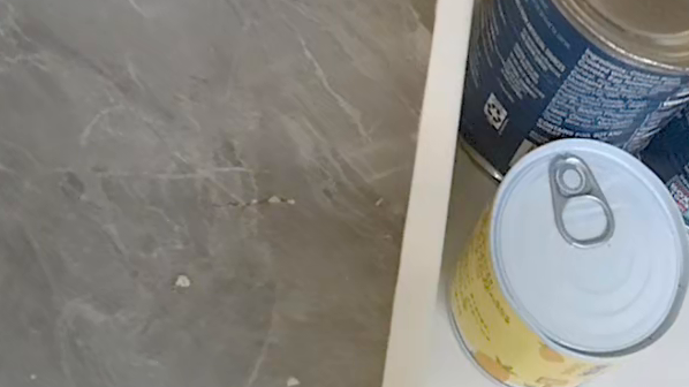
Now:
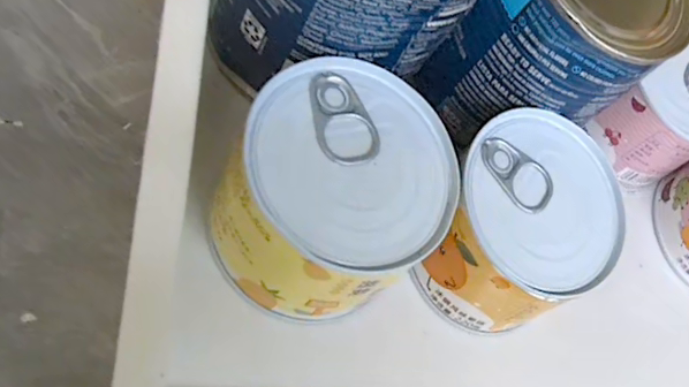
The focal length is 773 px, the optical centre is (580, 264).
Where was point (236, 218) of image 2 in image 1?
[477, 296]
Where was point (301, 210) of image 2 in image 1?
[537, 294]
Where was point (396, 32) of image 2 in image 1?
[633, 113]
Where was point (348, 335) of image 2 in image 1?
out of view
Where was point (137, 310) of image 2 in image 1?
out of view
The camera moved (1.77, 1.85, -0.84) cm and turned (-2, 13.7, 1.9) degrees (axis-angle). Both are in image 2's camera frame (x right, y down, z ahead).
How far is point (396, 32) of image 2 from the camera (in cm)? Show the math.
Match in image 1: (633, 113)
Lens distortion: small, but non-square pixels can throw off triangulation
Depth ≈ 27.2 cm
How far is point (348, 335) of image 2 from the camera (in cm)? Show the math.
Match in image 1: out of view, so can't triangulate
Depth ≈ 31.3 cm
